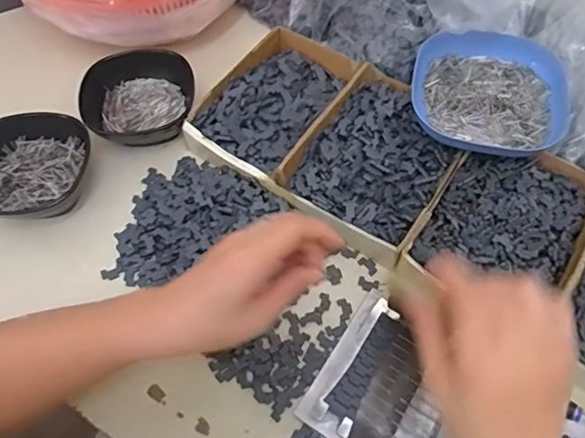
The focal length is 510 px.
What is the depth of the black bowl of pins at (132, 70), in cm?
52.0
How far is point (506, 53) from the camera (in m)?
0.477
